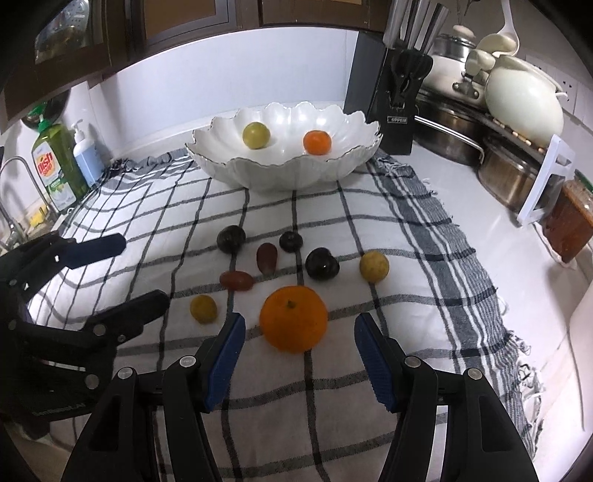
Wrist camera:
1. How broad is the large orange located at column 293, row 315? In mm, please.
about 45 millimetres
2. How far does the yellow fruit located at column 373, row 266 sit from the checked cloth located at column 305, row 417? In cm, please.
about 12.7 centimetres
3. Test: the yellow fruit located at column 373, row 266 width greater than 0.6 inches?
yes
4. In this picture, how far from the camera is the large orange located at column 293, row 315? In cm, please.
about 13.8 centimetres
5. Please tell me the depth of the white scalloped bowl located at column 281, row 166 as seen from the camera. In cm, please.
about 21.0 centimetres
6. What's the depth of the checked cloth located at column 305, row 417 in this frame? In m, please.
about 0.122 metres
